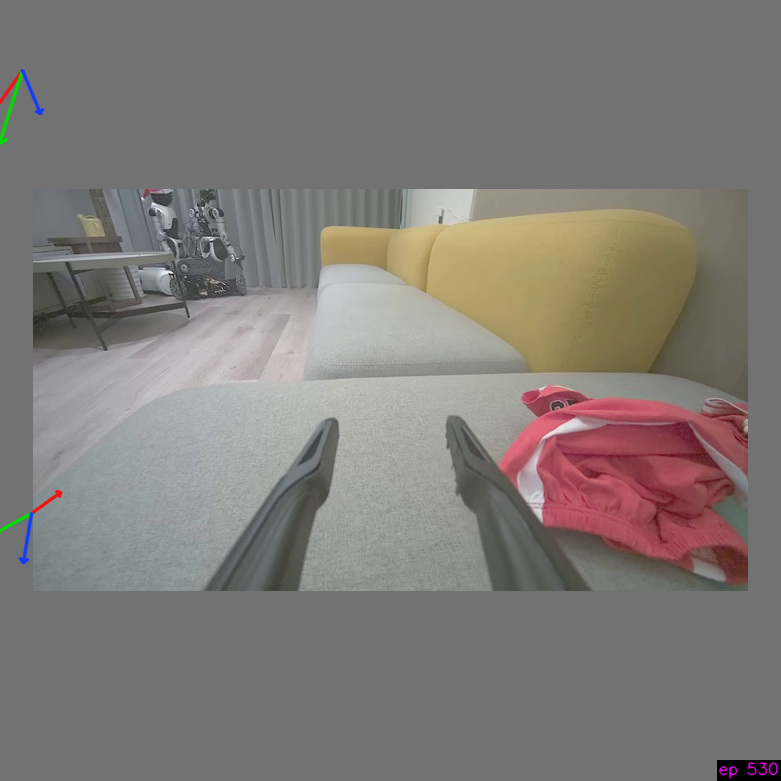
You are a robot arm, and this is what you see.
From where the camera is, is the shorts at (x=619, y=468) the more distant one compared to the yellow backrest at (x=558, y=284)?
no
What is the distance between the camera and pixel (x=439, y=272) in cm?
136.0 cm
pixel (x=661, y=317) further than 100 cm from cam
no
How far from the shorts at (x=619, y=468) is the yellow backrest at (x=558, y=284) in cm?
58.7 cm
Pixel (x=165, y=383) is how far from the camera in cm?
116.4 cm
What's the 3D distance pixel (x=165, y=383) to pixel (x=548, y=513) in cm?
147.3 cm
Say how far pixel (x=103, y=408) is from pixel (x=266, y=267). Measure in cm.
286.9 cm
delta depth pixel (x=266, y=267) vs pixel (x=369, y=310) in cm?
236.8 cm
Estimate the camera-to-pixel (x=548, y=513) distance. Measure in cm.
20.0 cm
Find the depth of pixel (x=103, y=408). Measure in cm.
97.6 cm
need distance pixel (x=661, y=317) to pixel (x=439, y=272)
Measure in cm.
95.8 cm
